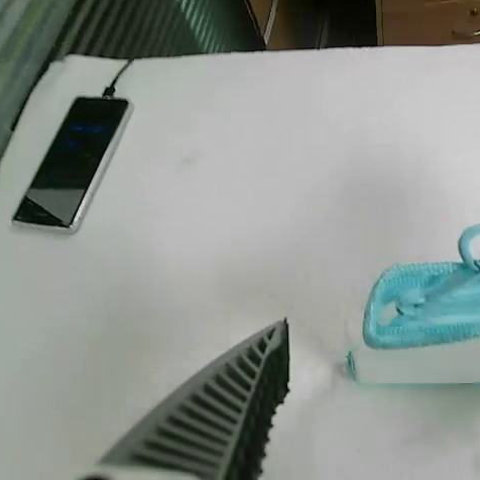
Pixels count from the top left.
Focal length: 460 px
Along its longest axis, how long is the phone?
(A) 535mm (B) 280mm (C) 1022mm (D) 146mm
D

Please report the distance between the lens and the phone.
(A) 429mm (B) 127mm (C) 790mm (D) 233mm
A

